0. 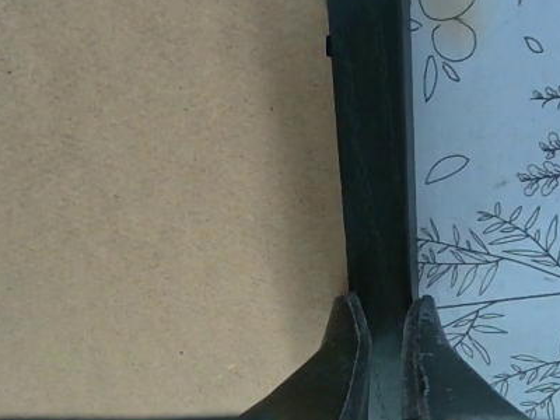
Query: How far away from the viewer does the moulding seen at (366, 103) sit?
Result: The depth is 131 mm.
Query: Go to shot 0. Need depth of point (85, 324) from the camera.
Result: It's roughly 185 mm from the lens.
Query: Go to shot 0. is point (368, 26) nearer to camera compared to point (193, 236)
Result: yes
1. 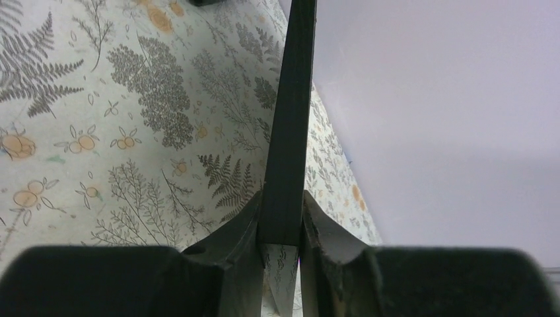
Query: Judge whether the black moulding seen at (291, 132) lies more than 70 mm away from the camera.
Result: yes
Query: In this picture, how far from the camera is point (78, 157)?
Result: I'd say 235 mm.
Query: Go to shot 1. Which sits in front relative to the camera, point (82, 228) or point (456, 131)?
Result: The closer one is point (82, 228).
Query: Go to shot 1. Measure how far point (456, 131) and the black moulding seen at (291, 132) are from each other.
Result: It's about 571 mm.
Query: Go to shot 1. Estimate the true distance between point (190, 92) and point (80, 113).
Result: I'd say 131 mm.
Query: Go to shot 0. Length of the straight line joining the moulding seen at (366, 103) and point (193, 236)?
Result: Around 61 mm, point to point.
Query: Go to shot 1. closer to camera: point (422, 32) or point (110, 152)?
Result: The closer one is point (110, 152).
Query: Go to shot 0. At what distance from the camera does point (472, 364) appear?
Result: Looks like 154 mm.
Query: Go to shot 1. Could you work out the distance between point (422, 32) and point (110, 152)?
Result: I'd say 548 mm.
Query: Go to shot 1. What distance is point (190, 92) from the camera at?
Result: It's 351 mm away.
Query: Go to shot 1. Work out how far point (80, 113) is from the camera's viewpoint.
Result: Point (80, 113) sits about 244 mm away.
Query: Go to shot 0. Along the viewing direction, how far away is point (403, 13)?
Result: It's about 128 mm away.
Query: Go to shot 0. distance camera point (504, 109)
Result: About 131 mm from the camera.
